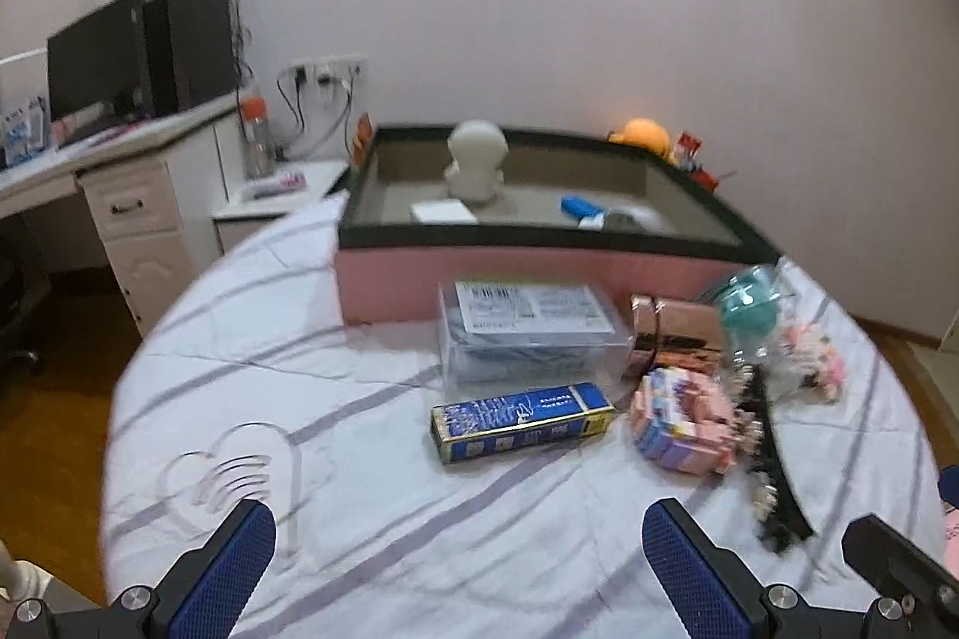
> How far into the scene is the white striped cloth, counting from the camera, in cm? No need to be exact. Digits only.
13
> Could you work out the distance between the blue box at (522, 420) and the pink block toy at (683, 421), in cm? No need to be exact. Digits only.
7
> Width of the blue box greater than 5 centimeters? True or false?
False.
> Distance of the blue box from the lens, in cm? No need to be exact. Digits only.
18
